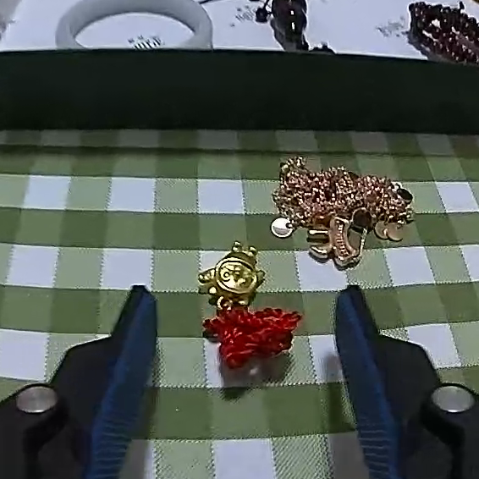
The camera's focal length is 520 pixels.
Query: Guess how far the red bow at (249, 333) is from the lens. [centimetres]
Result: Close to 12 centimetres.
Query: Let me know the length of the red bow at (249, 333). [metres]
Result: Around 0.02 metres, longest side.
